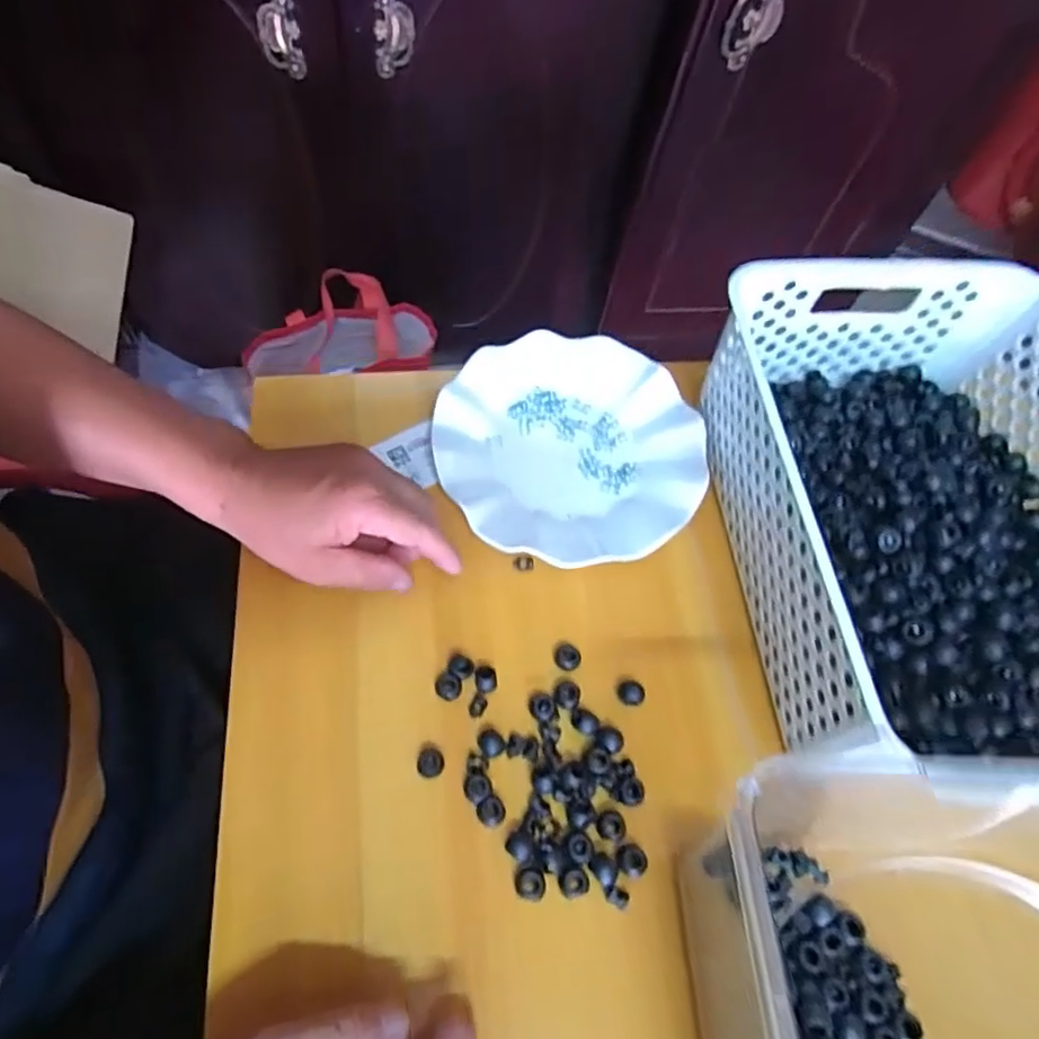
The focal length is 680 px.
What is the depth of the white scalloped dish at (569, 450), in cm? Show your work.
Opposite edges: (432, 450), (707, 450)
True size ≈ 19.2 cm
Size in the image = 707 - 432 = 275 px
Depth = focal length · true size / size in the image = 680 · 19.2 / 275 = 47.5 cm
